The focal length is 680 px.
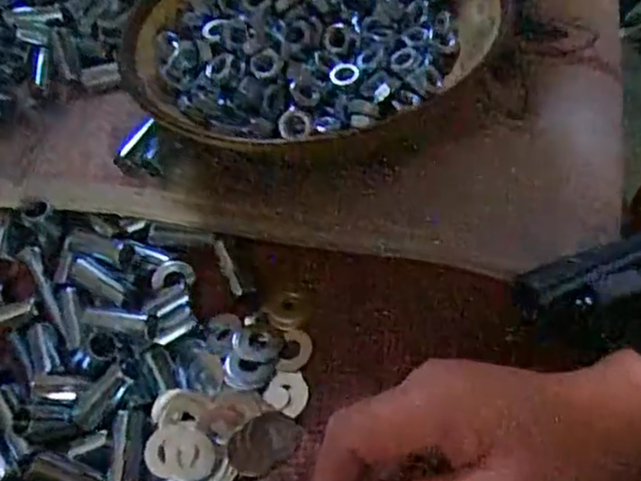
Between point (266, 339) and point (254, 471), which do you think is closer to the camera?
point (254, 471)

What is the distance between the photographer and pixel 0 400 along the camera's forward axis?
31.8cm

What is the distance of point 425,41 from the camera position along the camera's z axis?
0.356 metres

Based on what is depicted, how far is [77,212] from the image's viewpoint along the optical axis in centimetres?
36.2

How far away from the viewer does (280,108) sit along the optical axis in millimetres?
347

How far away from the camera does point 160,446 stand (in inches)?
11.84

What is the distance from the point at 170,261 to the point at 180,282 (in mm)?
13

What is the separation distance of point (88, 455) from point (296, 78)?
0.205m

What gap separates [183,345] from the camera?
32.9 centimetres

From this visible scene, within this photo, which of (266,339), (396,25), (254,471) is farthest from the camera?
(396,25)

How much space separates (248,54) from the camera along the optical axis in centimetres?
35.6

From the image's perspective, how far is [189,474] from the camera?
0.971 feet

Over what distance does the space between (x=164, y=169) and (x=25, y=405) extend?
128mm

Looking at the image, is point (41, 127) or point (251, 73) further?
point (41, 127)

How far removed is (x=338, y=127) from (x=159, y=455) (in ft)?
0.573

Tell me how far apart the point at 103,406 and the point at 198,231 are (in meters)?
0.095

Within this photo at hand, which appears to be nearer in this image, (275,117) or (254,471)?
(254,471)

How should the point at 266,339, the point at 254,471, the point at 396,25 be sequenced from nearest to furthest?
the point at 254,471 → the point at 266,339 → the point at 396,25

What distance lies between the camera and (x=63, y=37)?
425mm

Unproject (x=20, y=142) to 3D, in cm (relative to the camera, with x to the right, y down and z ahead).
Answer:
(-16.7, -5.5, 39.1)

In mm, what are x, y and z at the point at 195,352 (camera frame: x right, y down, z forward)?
(-58, 53, 326)

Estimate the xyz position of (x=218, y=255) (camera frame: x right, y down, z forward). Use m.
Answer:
(-0.051, 0.007, 0.348)

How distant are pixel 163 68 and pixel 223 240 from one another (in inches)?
3.72
